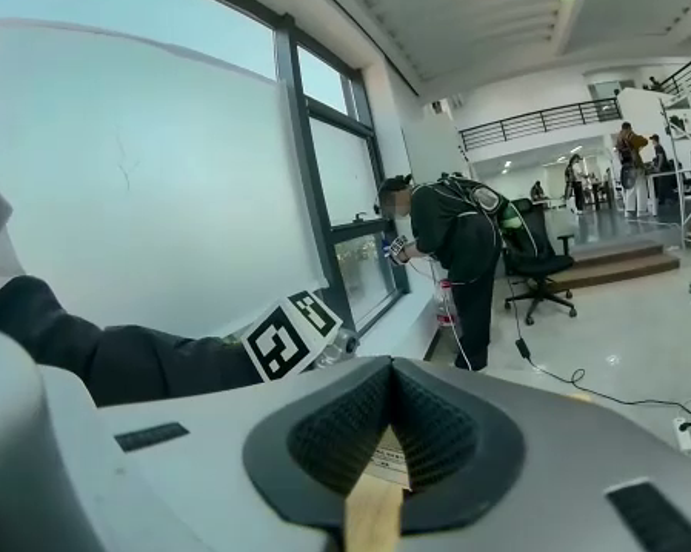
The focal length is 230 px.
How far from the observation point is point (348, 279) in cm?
160.5

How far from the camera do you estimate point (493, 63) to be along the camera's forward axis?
1.706 meters

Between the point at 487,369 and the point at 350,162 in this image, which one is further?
the point at 350,162

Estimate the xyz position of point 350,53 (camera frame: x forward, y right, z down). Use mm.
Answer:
(1447, -55, -1852)

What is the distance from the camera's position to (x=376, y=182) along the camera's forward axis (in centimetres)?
185.9

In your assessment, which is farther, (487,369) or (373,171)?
(373,171)

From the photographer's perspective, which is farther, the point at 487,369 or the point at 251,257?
the point at 487,369

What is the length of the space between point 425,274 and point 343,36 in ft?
6.729

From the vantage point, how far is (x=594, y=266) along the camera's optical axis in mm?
1534

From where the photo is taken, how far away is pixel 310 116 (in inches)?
49.47

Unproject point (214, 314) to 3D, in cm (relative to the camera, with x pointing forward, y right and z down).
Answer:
(87.0, -50.3, 15.3)

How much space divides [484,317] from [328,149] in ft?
4.760

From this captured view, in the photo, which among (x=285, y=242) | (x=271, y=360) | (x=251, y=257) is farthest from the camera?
(x=285, y=242)

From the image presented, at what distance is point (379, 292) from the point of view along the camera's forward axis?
74.37 inches

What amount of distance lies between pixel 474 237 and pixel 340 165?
101.9 centimetres

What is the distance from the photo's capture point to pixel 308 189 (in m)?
1.208

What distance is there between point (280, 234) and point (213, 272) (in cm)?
38.4

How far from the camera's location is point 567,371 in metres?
0.918

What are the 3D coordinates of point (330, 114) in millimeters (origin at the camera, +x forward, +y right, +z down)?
(1349, -143, -1069)

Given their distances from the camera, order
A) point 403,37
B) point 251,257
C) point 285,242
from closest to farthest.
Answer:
point 251,257 < point 285,242 < point 403,37

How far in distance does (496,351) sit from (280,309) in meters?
1.658

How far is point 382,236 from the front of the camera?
6.334ft

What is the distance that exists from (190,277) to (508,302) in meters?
2.321
